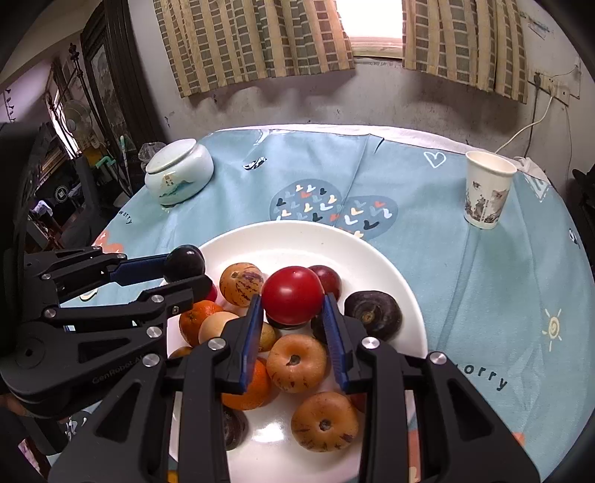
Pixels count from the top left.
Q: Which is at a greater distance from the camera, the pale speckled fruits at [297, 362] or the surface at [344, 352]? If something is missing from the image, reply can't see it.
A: pale speckled fruits at [297, 362]
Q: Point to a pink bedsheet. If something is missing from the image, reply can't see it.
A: can't see it
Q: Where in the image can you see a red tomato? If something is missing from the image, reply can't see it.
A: [293, 295]
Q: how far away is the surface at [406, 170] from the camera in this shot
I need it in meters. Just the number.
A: 0.309
